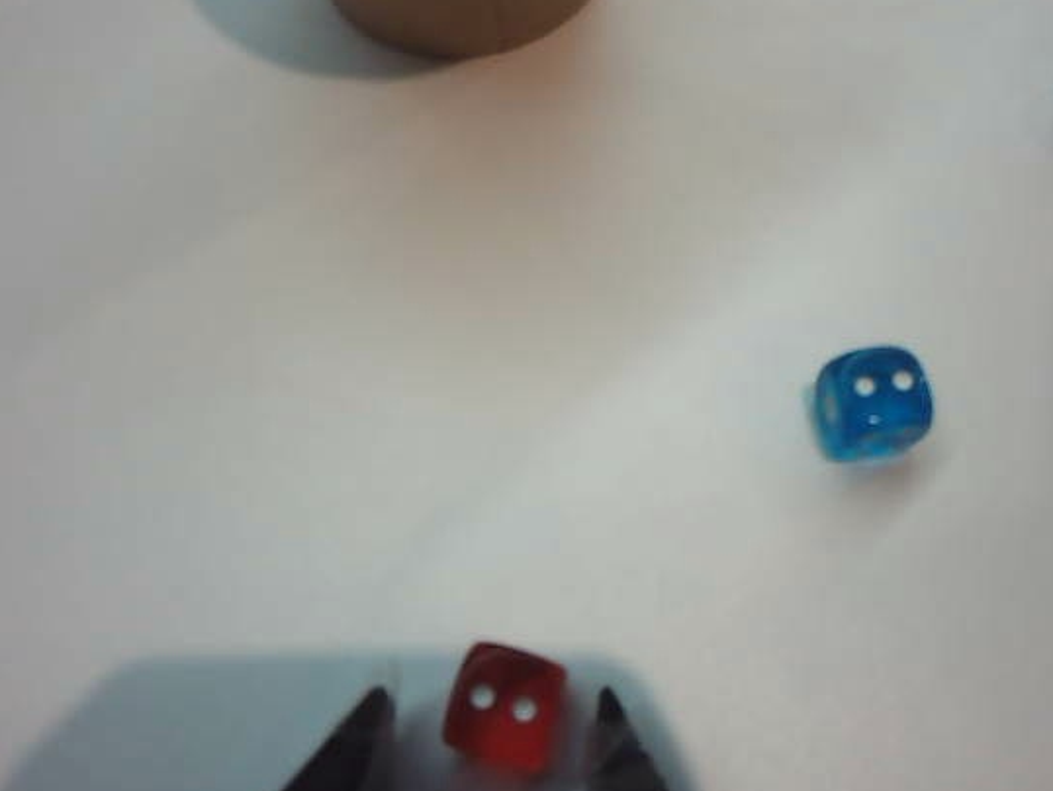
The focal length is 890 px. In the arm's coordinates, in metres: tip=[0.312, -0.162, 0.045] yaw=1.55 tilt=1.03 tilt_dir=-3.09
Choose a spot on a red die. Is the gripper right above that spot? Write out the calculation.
Red die: pixel (507, 705)
Where the gripper would land: (491, 726)
Gap right in the image ≈ 0.002 m
Gap up in the image ≈ 0.002 m
Image right, in the arm's axes = (cos(yaw), sin(yaw)) = (cos(1.55), sin(1.55)) = (0.021, 1.000)
Image up, in the arm's axes = (-sin(yaw), cos(yaw)) = (-1.000, 0.021)
Move = gap right × image right + gap up × image up = 0.002 × (0.021, 1.000) + 0.002 × (-1.000, 0.021) = (-0.002, 0.002) m
New position = tip + move = (0.312, -0.162) + (-0.002, 0.002) = (0.310, -0.160) m
Distance to move = √((-0.002)² + 0.002²) = 0.003 m
Lined up (within 0.02 m)? 0.003 < 0.02, so yes
